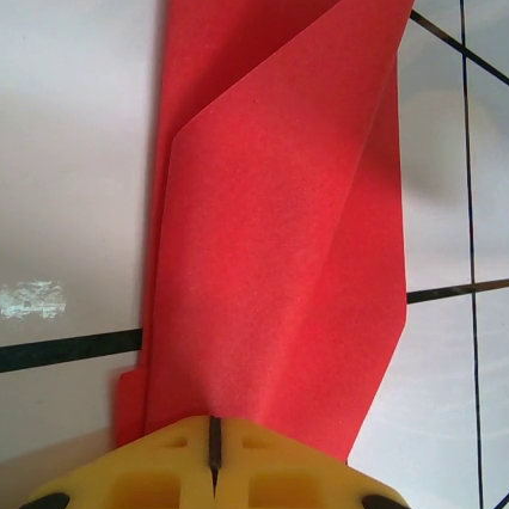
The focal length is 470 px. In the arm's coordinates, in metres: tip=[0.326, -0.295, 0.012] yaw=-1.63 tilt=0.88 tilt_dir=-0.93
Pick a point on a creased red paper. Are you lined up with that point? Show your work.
Creased red paper: at (276, 255)
Spot straight below the gripper: (197, 435)
Offset right in the image ≈ 0.010 m
Offset up in the image ≈ 0.037 m
Image right, in the arm's axes = (cos(yaw), sin(yaw)) = (cos(-1.63), sin(-1.63)) = (-0.059, -0.998)
Image up, in the arm's axes = (-sin(yaw), cos(yaw)) = (0.998, -0.059)
Move = offset right · image right + offset up · image up = 0.010 · (-0.059, -0.998) + 0.037 · (0.998, -0.059) = (0.036, -0.012) m
Goal = tip + move = (0.326, -0.295) + (0.036, -0.012) = (0.362, -0.307) m
Length of the move = √(0.036² + (-0.012)²) = 0.038 m
Lined up (within 0.02 m)? 0.038 ≥ 0.02, so no
